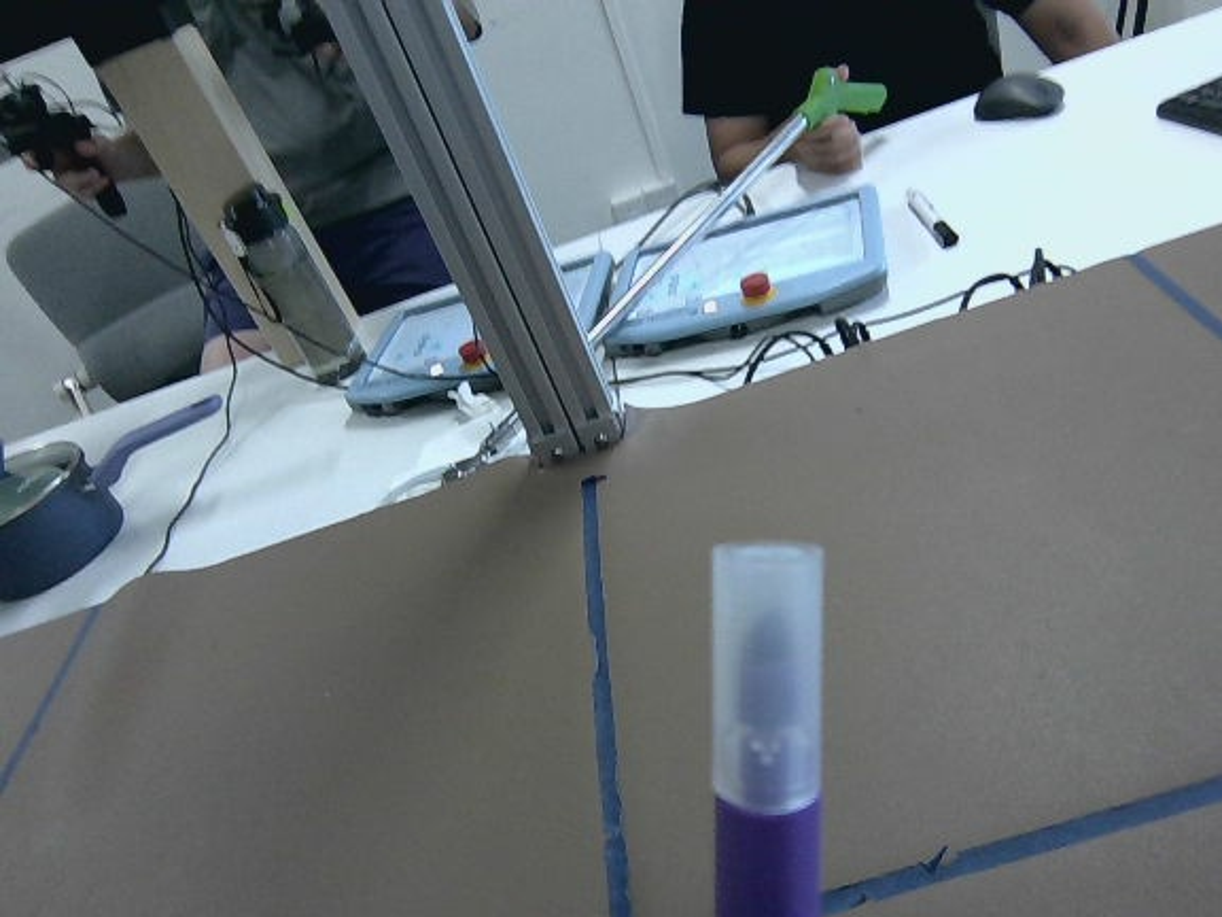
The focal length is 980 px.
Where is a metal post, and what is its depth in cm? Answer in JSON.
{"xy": [497, 236], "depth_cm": 59.3}
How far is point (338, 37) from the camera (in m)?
0.525
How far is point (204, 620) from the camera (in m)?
0.690
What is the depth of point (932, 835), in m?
0.395
